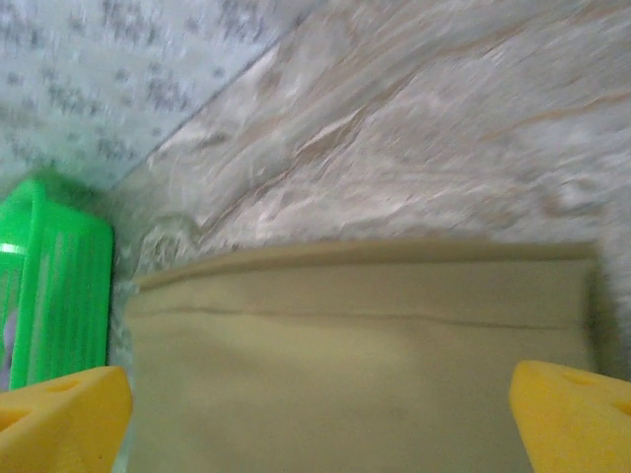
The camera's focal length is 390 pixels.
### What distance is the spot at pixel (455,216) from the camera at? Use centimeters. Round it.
That's 21 centimeters.

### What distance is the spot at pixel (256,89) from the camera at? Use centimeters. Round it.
That's 34 centimeters.

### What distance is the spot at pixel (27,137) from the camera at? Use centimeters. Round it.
That's 40 centimeters.

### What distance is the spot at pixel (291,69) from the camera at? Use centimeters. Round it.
That's 32 centimeters.

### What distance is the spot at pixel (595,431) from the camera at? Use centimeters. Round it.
That's 7 centimeters.

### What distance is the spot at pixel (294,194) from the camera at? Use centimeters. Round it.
That's 29 centimeters.

